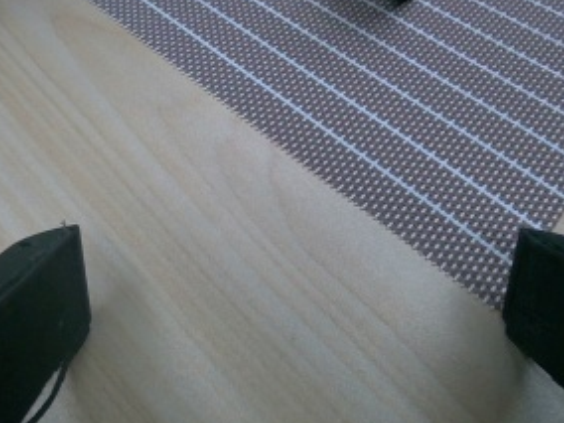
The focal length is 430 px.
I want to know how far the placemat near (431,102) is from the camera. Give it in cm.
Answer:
12.6
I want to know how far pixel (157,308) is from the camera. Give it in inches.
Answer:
3.8
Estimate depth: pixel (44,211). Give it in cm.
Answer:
10.5
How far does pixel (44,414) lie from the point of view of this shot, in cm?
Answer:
8.5
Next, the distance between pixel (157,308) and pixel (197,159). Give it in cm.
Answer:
4.0
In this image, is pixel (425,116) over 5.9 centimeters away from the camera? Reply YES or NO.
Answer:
YES
